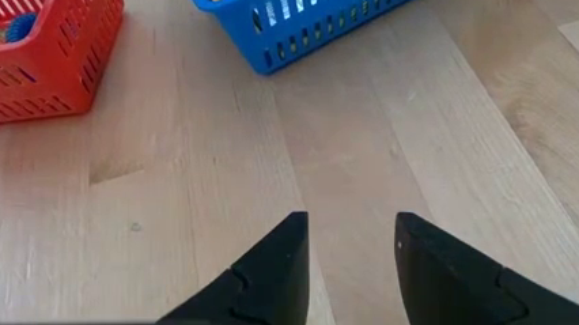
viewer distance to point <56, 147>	9.1 in
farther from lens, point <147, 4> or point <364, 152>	point <147, 4>
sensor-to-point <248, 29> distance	7.8 in
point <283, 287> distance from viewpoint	2.7 in
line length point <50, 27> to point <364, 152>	5.9 in
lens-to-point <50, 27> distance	7.9 in
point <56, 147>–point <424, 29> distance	7.8 in
